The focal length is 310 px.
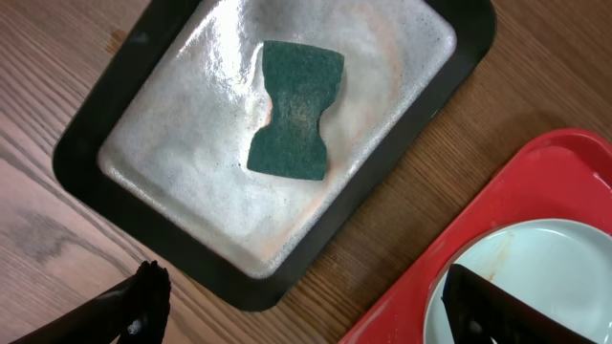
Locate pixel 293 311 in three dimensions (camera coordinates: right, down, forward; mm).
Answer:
(-12, 122, 270)

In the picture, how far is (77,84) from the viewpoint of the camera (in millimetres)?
236

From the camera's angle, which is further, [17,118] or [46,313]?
[46,313]

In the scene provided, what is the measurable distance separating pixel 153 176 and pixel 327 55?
16.1 cm

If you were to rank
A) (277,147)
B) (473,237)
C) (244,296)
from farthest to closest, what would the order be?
(473,237)
(244,296)
(277,147)

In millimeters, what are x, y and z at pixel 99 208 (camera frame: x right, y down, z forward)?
(-143, 25, 213)

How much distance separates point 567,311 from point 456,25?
0.862 feet

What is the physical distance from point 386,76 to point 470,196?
0.397ft

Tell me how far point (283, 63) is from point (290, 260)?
15.0 cm

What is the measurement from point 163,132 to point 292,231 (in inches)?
5.01

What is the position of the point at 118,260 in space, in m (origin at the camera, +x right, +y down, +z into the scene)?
(-0.159, 0.074, 0.260)

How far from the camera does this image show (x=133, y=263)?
0.261 meters

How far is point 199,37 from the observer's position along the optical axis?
229mm

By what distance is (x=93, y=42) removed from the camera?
23.1 cm

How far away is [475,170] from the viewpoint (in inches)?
9.94

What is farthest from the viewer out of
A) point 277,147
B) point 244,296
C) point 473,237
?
point 473,237

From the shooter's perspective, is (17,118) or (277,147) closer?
(277,147)

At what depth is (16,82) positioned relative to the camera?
9.25 inches

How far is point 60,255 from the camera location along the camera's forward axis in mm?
259

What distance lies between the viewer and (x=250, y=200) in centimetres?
24.8

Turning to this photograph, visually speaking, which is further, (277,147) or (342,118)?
(342,118)

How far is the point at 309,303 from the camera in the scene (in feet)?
0.882

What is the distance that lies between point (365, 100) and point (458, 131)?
0.262ft
